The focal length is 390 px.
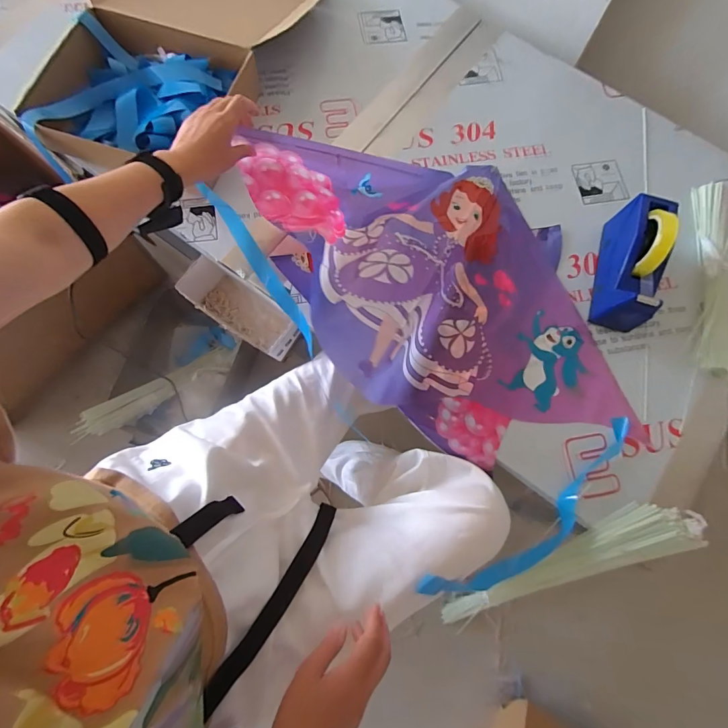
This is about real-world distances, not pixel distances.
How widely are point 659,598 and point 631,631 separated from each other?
0.355 feet

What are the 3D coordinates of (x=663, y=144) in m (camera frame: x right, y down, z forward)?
(0.598, -0.438, 0.776)

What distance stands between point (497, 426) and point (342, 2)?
96.2cm

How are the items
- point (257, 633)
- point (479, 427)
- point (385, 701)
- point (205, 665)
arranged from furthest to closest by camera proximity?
point (385, 701)
point (479, 427)
point (257, 633)
point (205, 665)

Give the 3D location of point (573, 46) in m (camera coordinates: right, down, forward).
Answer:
(0.517, -0.783, 0.957)

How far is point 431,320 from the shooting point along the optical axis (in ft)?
2.163

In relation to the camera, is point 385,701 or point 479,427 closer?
point 479,427

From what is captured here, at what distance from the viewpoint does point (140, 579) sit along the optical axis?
298 mm

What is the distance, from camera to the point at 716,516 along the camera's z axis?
104.8 cm

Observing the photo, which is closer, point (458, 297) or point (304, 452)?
point (304, 452)

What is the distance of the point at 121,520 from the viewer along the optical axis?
11.65 inches

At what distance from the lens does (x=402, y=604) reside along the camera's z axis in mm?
492

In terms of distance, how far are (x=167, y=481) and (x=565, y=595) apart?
1.085m

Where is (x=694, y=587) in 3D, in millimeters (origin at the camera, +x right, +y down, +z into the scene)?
(831, 562, 978)

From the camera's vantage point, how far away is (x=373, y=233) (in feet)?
2.158

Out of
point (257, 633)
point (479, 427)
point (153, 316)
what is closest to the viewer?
point (257, 633)

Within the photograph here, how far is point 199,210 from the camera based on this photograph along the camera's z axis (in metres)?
0.707

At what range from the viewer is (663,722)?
0.869m

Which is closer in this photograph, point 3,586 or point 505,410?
point 3,586

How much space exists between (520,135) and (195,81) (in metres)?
0.625

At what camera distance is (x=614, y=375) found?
66.0cm

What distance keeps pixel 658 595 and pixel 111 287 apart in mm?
1635

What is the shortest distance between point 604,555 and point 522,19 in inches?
49.35
